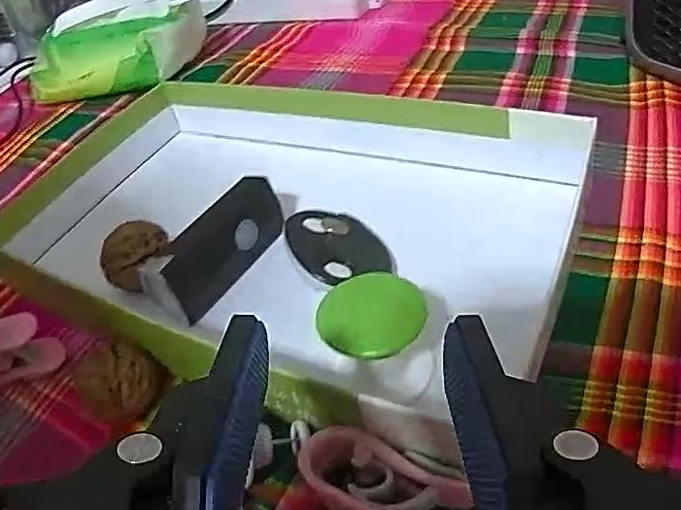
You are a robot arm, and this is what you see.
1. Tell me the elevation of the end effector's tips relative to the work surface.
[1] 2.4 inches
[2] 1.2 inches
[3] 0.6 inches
1
